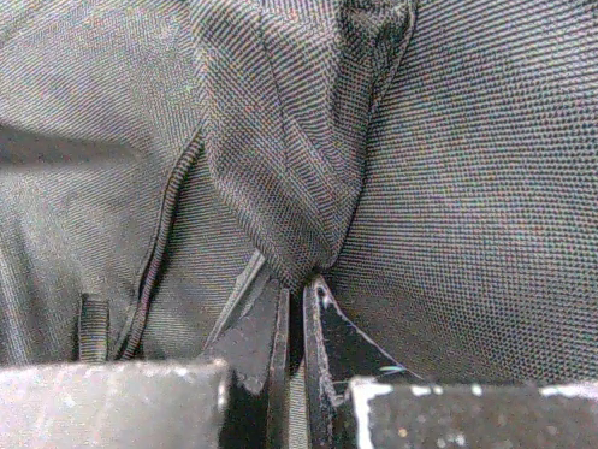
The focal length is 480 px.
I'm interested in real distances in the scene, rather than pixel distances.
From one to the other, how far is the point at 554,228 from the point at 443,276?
28mm

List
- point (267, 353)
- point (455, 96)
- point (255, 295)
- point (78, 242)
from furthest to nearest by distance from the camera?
1. point (78, 242)
2. point (255, 295)
3. point (455, 96)
4. point (267, 353)

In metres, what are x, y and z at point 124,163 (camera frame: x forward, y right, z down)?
(0.169, -0.062, -0.022)

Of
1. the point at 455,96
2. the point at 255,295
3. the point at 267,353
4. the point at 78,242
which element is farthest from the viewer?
the point at 78,242

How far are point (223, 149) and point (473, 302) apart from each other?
0.07 meters

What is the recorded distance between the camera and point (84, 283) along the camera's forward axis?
19.2 cm

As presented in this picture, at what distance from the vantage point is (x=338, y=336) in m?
0.09

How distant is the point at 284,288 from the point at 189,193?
0.174 ft

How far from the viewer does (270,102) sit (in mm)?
120

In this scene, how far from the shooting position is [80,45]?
161mm

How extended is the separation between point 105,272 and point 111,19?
0.306 ft

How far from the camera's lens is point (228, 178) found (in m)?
0.13

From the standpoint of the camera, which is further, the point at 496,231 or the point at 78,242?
the point at 78,242

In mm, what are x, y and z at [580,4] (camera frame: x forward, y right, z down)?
(90, 55, -43)

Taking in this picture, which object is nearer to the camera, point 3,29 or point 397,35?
point 397,35

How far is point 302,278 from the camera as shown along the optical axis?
0.446ft

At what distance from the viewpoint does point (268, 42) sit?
0.11 metres

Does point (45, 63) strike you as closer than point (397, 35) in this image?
No

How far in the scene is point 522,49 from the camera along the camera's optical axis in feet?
0.32

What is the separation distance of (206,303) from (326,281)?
1.99 inches

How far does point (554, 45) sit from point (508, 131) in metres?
0.02

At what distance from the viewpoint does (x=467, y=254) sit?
0.379ft

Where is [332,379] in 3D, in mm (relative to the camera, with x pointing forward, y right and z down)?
(71, 5, 23)
